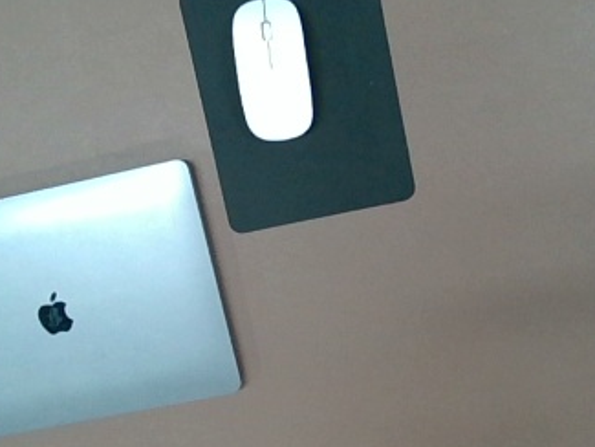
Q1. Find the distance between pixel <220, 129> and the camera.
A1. Seen from the camera, pixel <220, 129> lies at a depth of 622 mm.

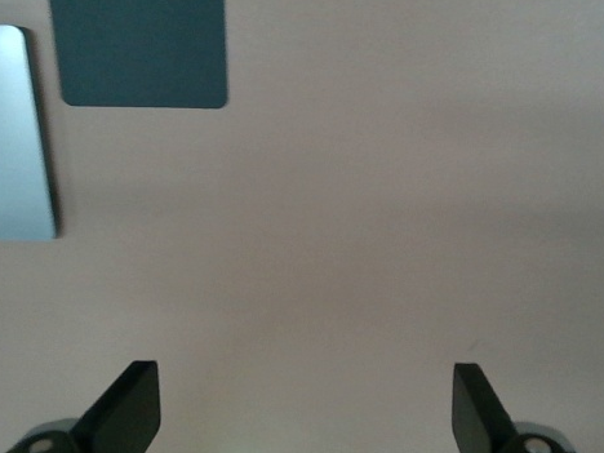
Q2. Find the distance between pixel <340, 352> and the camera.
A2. Seen from the camera, pixel <340, 352> lies at a depth of 568 mm.

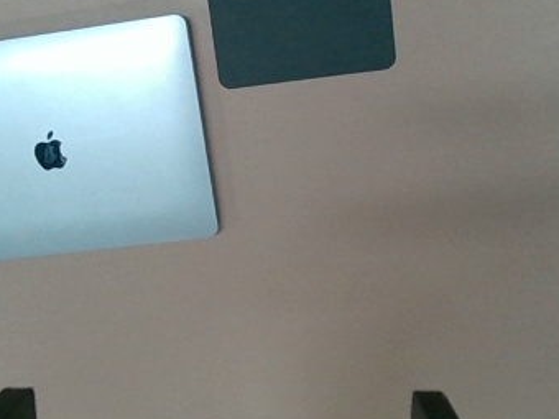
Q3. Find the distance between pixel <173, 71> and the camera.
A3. Seen from the camera, pixel <173, 71> lies at a depth of 582 mm.

